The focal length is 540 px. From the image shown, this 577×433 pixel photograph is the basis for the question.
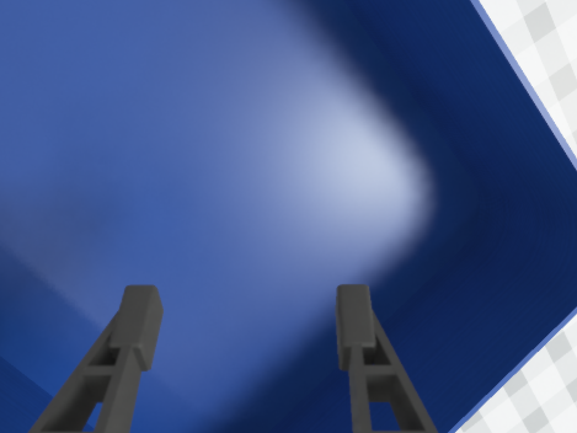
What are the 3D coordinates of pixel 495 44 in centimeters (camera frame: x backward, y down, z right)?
(-14.3, -4.6, 5.5)

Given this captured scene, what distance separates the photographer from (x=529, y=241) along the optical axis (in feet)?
0.65

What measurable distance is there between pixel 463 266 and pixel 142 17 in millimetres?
154

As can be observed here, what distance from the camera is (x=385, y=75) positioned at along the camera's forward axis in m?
0.21

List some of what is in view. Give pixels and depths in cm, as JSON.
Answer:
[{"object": "bin", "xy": [201, 175], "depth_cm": 19.7}]

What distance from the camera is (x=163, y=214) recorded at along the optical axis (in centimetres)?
19.6

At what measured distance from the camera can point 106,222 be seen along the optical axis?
0.19 m

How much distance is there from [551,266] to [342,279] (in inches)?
3.07

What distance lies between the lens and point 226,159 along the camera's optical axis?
0.20 m

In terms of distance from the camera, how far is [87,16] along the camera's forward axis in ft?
0.58

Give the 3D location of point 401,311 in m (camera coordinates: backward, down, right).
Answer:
(-0.225, 0.040, 0.048)

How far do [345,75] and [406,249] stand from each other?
75 millimetres

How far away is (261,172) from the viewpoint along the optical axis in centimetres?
20.2

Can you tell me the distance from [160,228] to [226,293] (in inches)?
1.42

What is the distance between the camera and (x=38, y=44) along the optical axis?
0.579ft
